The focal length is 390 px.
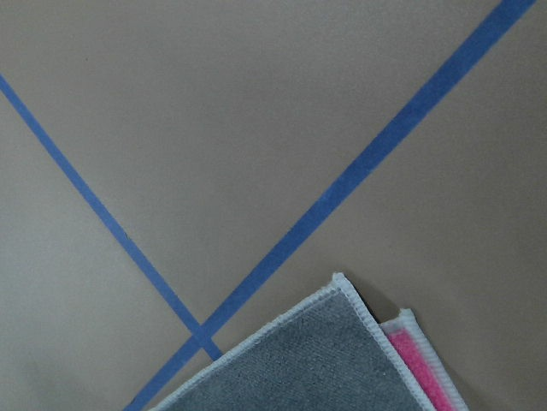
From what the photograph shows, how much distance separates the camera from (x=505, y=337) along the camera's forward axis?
0.174 metres

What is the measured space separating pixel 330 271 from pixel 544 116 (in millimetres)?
117

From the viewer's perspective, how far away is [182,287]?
0.256 m

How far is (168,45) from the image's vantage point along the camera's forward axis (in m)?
0.236

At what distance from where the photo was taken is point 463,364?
183 millimetres

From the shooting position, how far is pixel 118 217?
10.79 inches

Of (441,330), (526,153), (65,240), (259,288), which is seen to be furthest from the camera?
(65,240)

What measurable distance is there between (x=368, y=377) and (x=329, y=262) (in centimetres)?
6.1

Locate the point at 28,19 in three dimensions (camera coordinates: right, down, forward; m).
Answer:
(-0.181, -0.137, 0.290)

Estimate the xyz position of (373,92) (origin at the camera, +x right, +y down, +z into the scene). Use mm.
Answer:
(47, -52, 185)

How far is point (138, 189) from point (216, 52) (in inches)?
4.08

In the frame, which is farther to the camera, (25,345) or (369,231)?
(25,345)

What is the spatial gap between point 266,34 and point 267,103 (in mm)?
35

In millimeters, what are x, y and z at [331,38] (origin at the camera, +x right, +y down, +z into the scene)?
(28, -80, 191)

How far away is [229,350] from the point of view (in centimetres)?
24.6

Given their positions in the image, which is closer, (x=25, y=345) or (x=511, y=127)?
(x=511, y=127)

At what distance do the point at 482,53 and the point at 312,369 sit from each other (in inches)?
6.86

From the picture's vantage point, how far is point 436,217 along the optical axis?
0.180 m

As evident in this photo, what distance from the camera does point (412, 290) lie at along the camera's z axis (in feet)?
0.622

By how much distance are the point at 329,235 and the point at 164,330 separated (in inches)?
5.50

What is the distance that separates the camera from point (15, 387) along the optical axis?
0.367 m

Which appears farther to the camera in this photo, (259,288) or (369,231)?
(259,288)

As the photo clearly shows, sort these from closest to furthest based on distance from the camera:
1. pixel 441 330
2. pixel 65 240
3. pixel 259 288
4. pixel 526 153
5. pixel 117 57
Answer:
pixel 526 153 → pixel 441 330 → pixel 259 288 → pixel 117 57 → pixel 65 240
